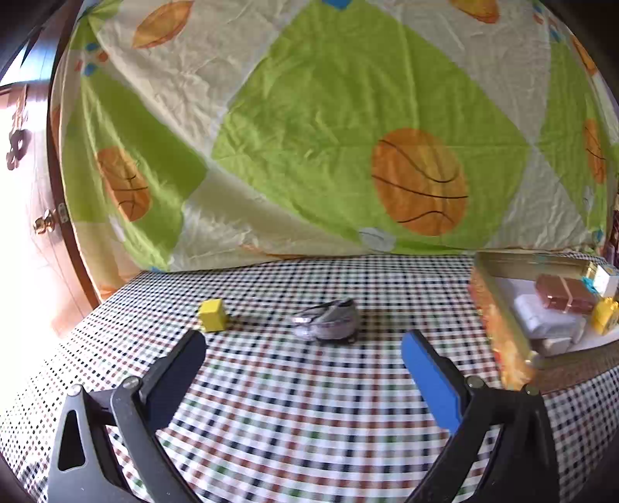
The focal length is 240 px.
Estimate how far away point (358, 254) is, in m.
0.393
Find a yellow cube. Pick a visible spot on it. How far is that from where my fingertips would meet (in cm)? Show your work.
Where the fingertips would meet: at (301, 326), depth ≈ 13.1 cm
Yellow cube: at (211, 313), depth ≈ 25.3 cm
Forward = object depth - fingertip depth = 25.3 - 13.1 = 12.2 cm
Right of the fingertips ≈ -10.3 cm
Down from the fingertips ≈ 2.1 cm
Total distance = sqrt(forward^2 + right^2 + down^2) = sqrt(12.2^2 + (-10.3)^2 + 2.1^2) = 16.1 cm
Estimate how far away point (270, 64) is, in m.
0.235
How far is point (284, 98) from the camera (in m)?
0.259
